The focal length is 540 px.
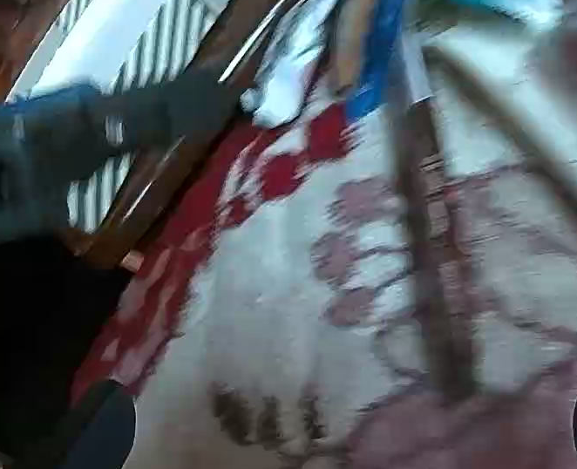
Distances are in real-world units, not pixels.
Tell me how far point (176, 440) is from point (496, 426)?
13.7cm

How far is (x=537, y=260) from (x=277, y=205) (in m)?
0.116

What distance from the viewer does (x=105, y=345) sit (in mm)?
294

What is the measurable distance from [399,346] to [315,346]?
3.4 cm

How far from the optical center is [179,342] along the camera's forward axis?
23.9cm

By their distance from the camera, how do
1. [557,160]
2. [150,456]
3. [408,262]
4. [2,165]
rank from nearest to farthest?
1. [2,165]
2. [557,160]
3. [408,262]
4. [150,456]

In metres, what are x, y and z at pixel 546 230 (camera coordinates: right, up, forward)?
(0.080, 0.001, 0.154)

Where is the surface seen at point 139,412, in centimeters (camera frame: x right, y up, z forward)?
(-7.3, -8.4, 23.9)

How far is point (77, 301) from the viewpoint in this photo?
32.1 centimetres

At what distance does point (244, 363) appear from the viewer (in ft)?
0.686

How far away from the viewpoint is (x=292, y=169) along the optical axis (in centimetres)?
23.7

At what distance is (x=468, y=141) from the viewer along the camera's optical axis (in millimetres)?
184

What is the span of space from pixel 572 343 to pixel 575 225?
0.038 metres

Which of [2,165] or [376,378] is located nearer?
[2,165]

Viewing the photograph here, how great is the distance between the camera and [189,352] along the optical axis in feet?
0.764

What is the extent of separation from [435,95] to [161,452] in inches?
7.51

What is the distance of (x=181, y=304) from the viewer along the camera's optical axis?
25.0 centimetres

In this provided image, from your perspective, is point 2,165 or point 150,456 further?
point 150,456

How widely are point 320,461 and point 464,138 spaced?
0.126m

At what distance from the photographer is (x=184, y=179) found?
0.300m

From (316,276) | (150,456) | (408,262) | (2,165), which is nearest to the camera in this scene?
(2,165)

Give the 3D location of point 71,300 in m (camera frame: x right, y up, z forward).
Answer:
(-0.140, -0.042, 0.322)
